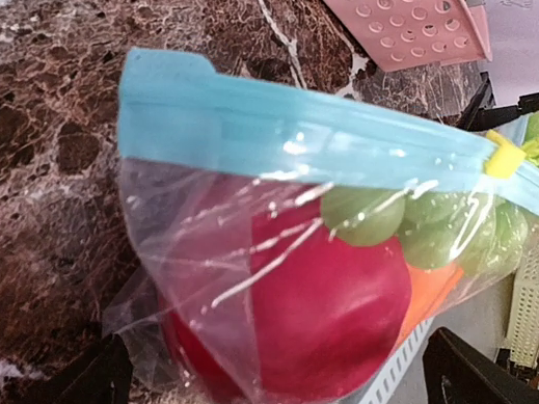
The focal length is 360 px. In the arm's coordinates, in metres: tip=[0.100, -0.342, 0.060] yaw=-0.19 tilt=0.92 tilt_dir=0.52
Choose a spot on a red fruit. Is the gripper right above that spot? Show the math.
Red fruit: at (298, 340)
Where the gripper would land: (278, 356)
Offset right in the image ≈ -0.004 m
Offset up in the image ≈ 0.008 m
Image right, in the arm's axes = (cos(yaw), sin(yaw)) = (cos(-0.19), sin(-0.19)) = (0.982, -0.189)
Image up, in the arm's axes = (-sin(yaw), cos(yaw)) = (0.189, 0.982)
Move = offset right × image right + offset up × image up = -0.004 × (0.982, -0.189) + 0.008 × (0.189, 0.982) = (-0.002, 0.009) m
Target = tip + move = (0.100, -0.342) + (-0.002, 0.009) = (0.098, -0.333) m
Distance to move = √((-0.002)² + 0.009²) = 0.009 m
Lined up (within 0.02 m)? 0.009 < 0.02, so yes
